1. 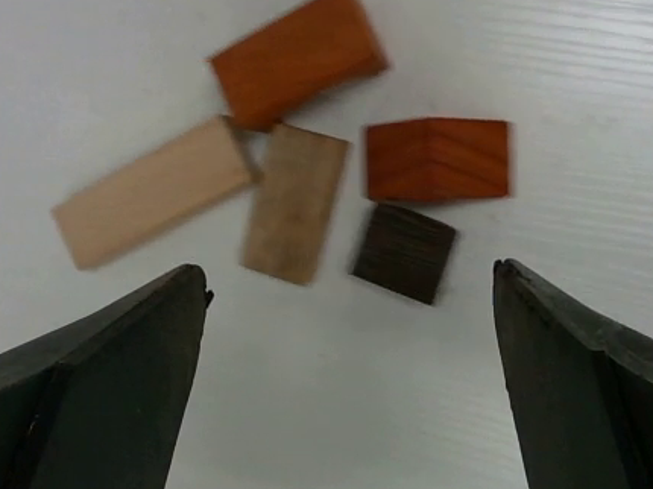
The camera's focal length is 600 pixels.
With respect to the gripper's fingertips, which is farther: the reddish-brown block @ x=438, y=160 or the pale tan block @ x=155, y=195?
The pale tan block
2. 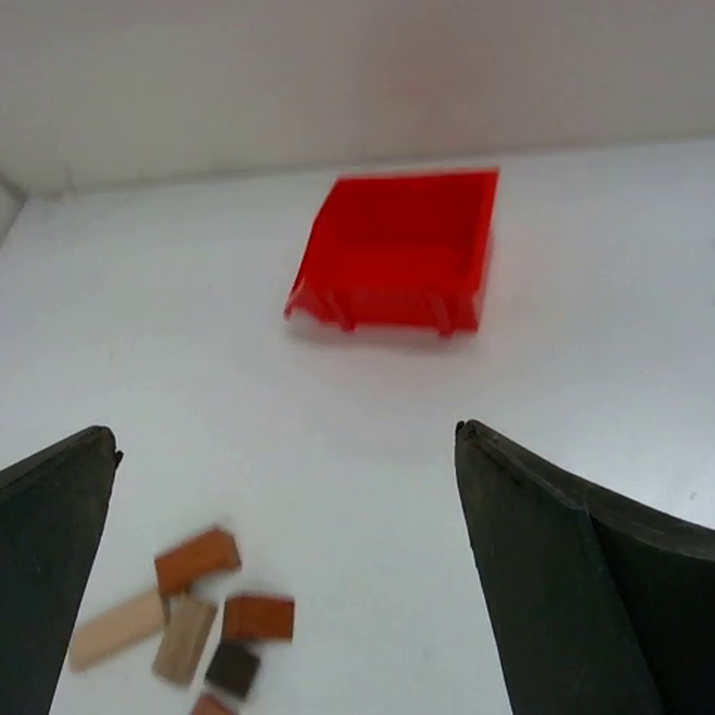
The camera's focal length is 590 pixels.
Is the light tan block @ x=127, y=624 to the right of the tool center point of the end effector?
No
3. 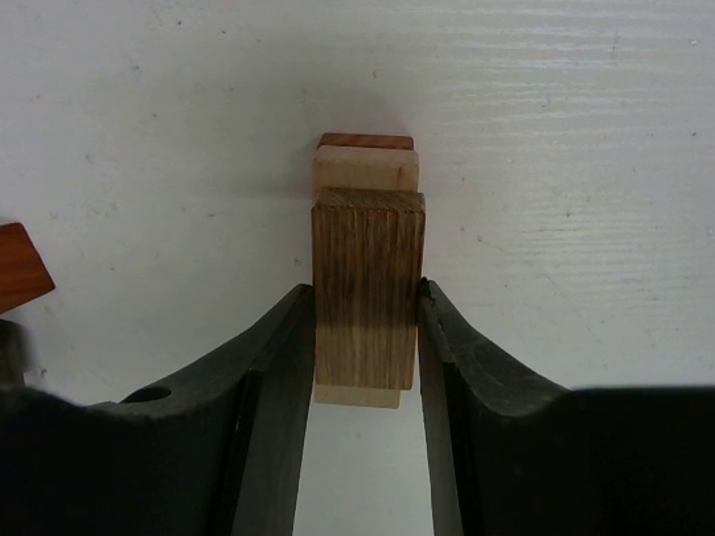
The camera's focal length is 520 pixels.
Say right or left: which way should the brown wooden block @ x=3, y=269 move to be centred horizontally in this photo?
Right
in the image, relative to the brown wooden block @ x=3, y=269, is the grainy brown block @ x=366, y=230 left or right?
Right
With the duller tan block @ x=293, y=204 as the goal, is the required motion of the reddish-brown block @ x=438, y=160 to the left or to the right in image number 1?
Left
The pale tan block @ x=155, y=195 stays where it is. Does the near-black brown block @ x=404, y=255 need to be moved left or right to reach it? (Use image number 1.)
Left
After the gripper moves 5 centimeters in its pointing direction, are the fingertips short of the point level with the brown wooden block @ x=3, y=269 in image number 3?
No
